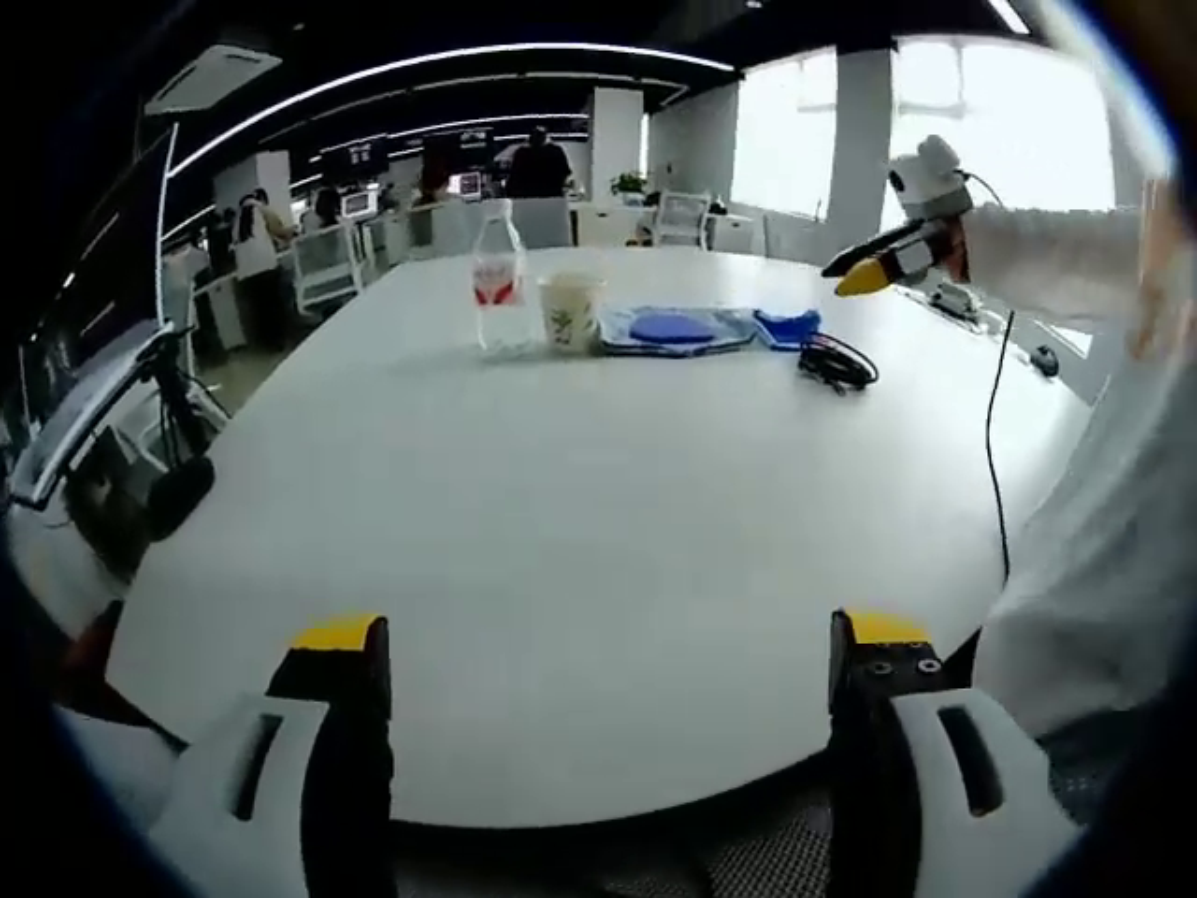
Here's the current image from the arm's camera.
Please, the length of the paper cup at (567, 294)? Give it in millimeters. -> 88mm
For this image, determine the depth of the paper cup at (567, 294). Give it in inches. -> 15.6in
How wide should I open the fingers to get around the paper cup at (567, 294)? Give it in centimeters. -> 5.9cm
